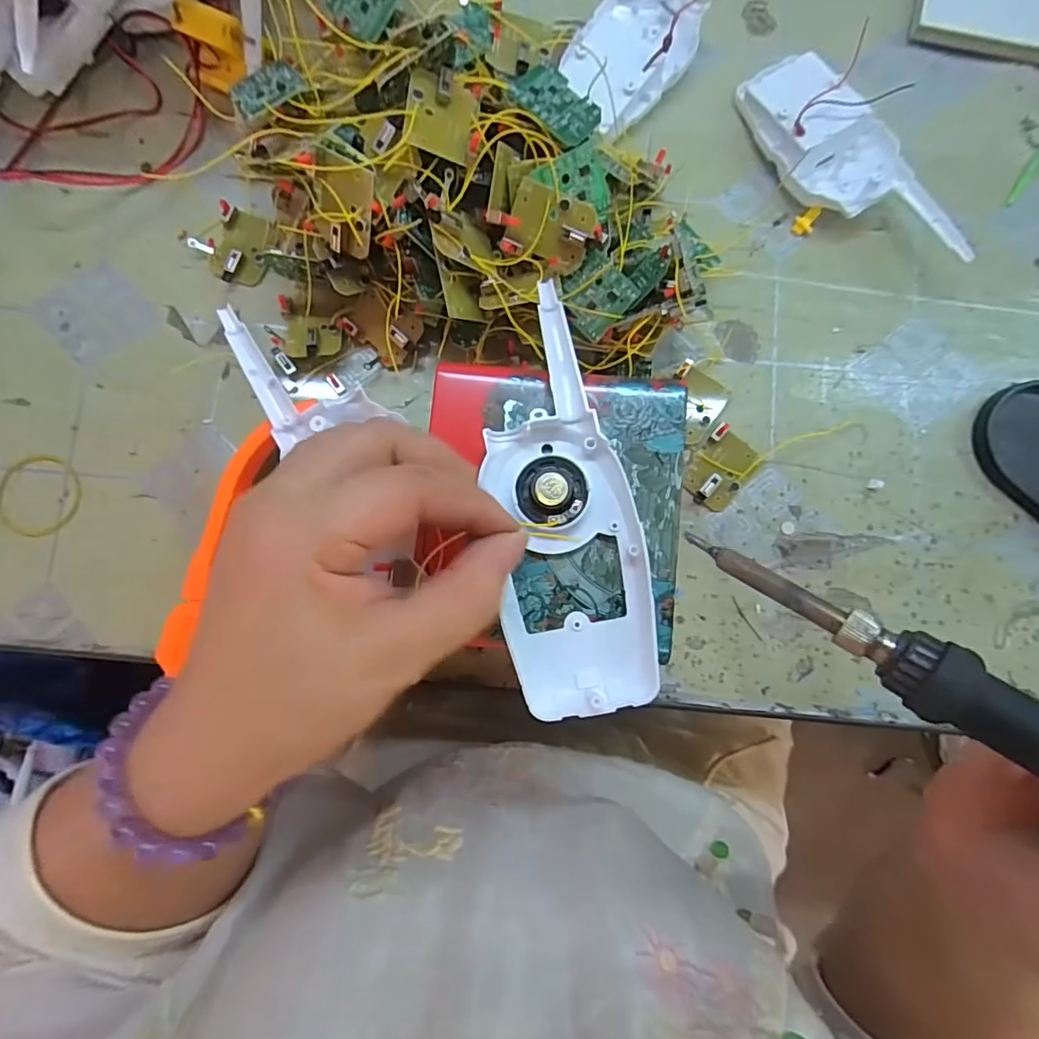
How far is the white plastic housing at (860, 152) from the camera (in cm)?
31.7
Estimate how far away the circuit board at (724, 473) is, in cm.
31.1
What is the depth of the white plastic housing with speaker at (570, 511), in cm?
21.1
